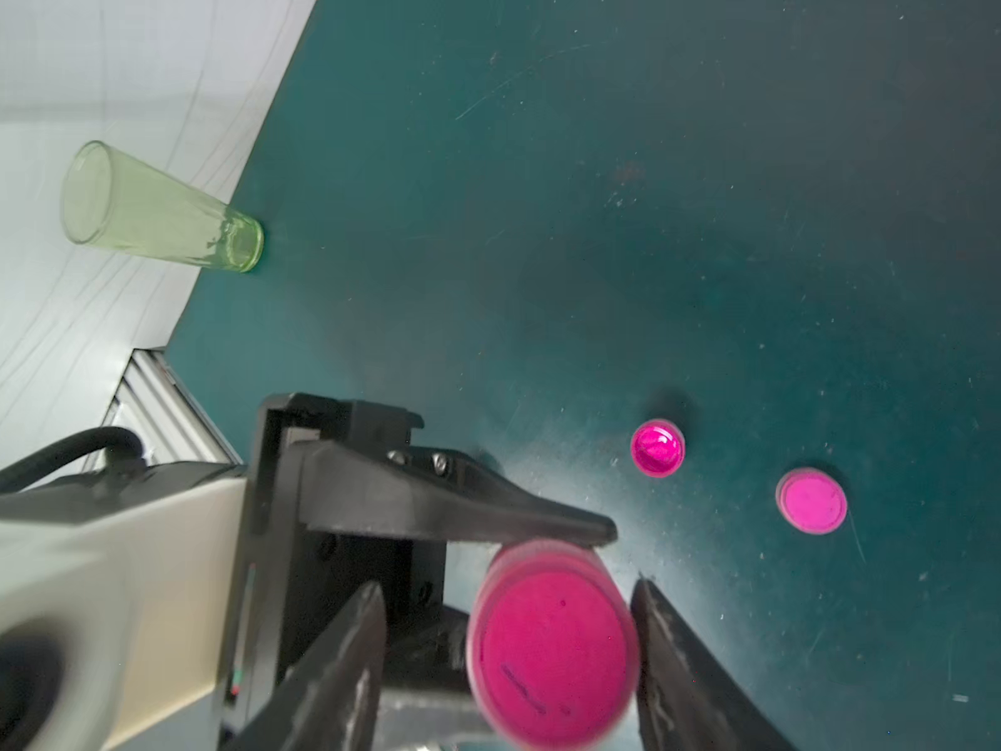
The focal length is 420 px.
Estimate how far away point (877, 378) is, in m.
0.25
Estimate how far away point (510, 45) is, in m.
0.36
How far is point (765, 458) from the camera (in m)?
0.27
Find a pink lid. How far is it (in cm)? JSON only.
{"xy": [812, 502], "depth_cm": 24.9}
